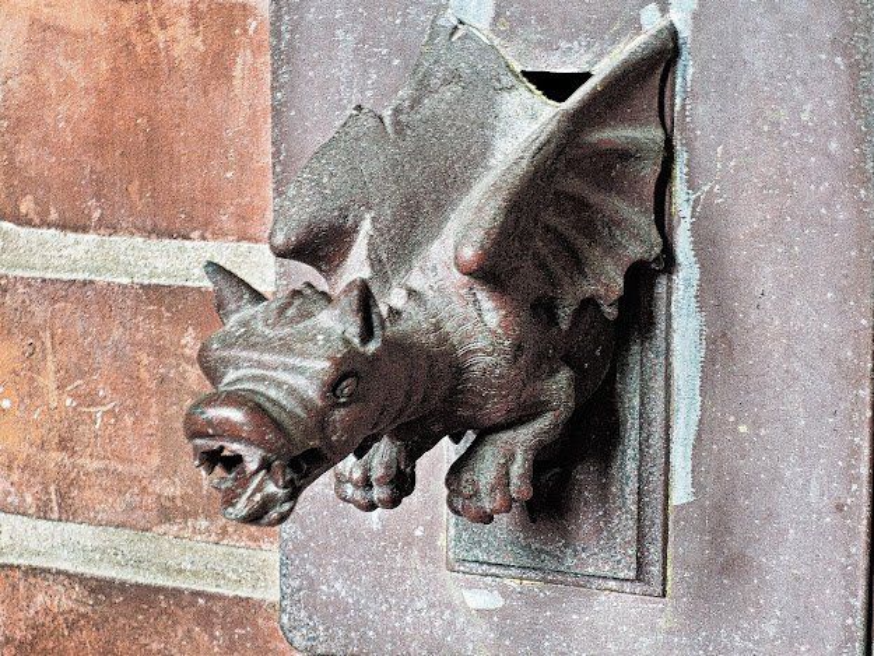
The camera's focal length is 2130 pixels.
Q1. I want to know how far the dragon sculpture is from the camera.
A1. around 511mm

